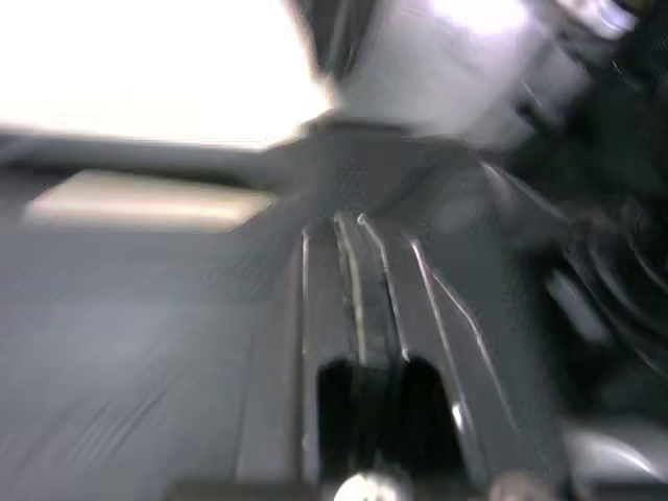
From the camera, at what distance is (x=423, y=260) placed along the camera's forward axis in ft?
0.218

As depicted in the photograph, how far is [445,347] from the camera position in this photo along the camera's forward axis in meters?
0.055

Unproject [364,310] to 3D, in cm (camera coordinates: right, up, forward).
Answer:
(0.5, -1.0, 6.5)

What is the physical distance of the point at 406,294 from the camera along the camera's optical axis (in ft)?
0.196

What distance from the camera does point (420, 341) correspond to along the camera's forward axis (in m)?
0.057

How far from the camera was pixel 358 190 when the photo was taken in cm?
11.9

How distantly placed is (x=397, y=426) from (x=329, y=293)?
0.068 ft

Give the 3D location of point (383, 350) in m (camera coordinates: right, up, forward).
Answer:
(0.007, -0.015, 0.062)

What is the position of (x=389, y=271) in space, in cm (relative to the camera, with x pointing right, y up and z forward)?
(0.8, -0.3, 6.1)

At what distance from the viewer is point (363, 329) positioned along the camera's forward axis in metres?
0.064

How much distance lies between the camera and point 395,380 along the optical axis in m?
0.058

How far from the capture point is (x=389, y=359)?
6.1cm

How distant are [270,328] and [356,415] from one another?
0.017 meters

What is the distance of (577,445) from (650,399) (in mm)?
26

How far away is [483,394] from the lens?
0.174 feet

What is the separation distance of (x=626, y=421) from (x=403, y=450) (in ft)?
0.222
